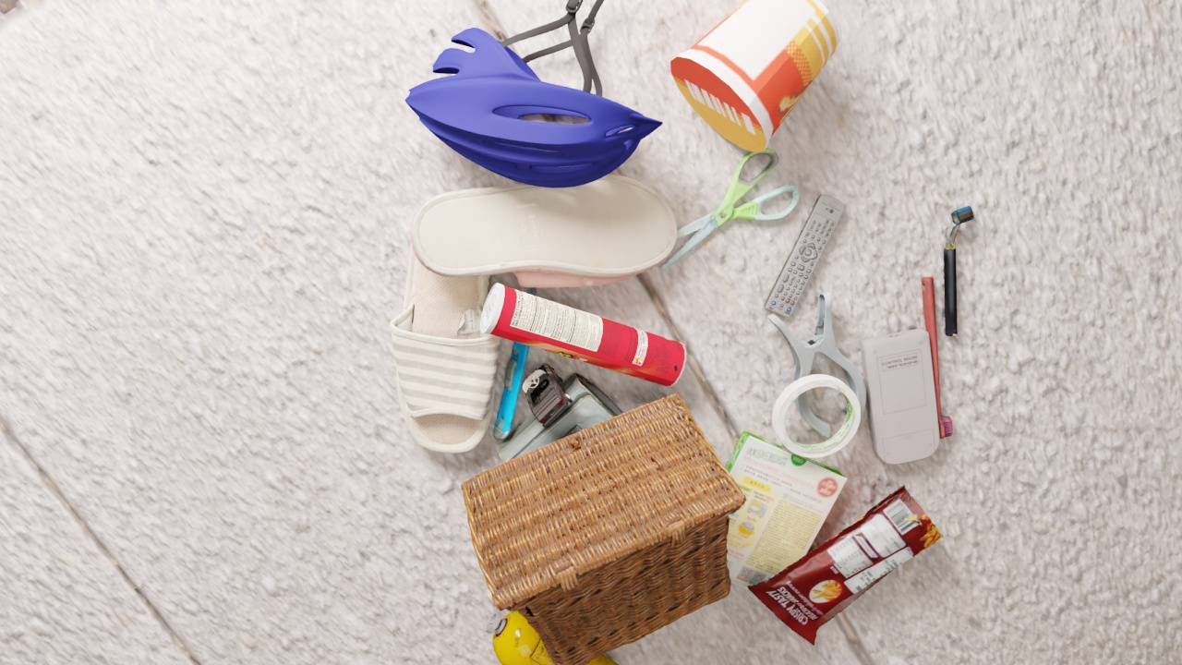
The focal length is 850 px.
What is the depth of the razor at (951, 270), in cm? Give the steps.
Edges: (965, 206), (947, 336)
Real span parallel to the image plane ≈ 14.4 cm
Apparent span = √((965 − 947)² + (336 − 206)²) = 131 px
Depth = focal length × real span ÷ apparent span = 850 × 14.4 ÷ 131 = 93.4 cm
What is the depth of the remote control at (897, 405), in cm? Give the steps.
Edges: (896, 332), (911, 461)
Real span parallel to the image plane ≈ 14.7 cm
Apparent span = √((911 − 896)² + (461 − 332)²) = 130 px
Depth = focal length × real span ÷ apparent span = 850 × 14.7 ÷ 130 = 96.1 cm
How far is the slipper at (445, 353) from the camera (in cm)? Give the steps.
Edges: (458, 276), (431, 450)
Real span parallel to the image plane ≈ 18.5 cm
Apparent span = √((458 − 431)² + (450 − 276)²) = 176 px
Depth = focal length × real span ÷ apparent span = 850 × 18.5 ÷ 176 = 89.3 cm
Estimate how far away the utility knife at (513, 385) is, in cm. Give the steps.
Edges: (522, 343), (499, 440)
Real span parallel to the image plane ≈ 10.7 cm
Apparent span = √((522 − 499)² + (440 − 343)²) = 100 px
Depth = focal length × real span ÷ apparent span = 850 × 10.7 ÷ 100 = 91.0 cm
